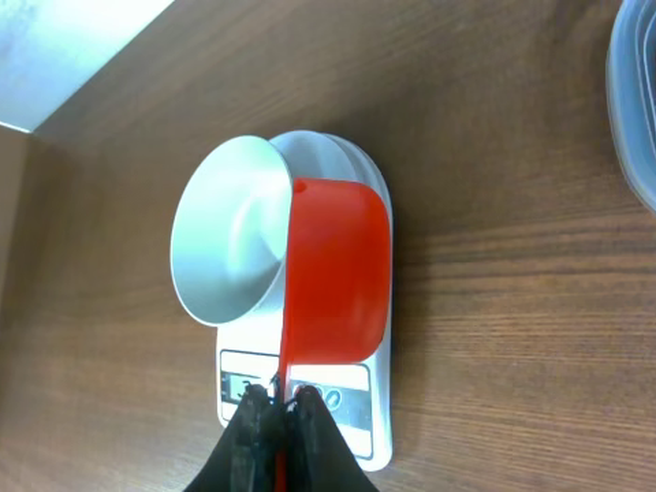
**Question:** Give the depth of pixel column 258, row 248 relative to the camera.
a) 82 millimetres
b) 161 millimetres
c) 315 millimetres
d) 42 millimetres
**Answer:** c

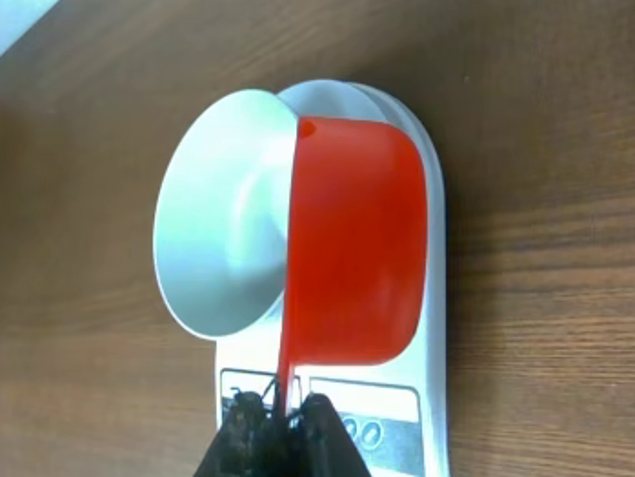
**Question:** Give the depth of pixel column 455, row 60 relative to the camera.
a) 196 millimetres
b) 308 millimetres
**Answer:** b

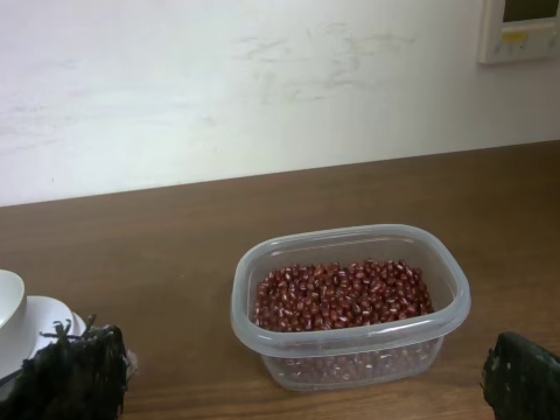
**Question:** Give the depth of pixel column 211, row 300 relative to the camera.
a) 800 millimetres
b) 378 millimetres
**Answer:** b

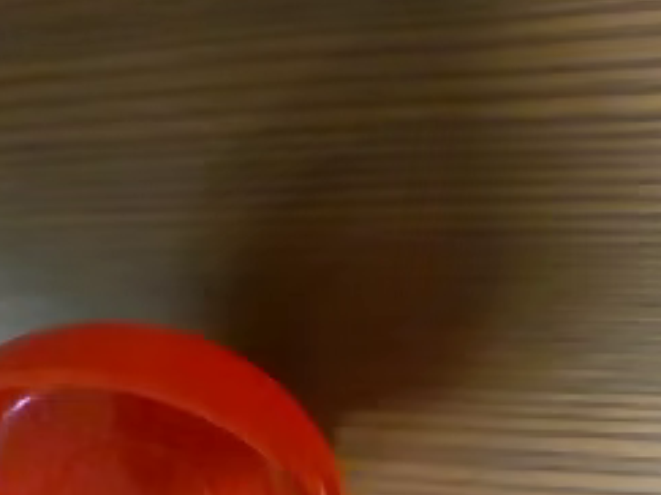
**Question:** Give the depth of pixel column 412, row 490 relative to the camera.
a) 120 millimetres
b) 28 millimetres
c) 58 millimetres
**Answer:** a

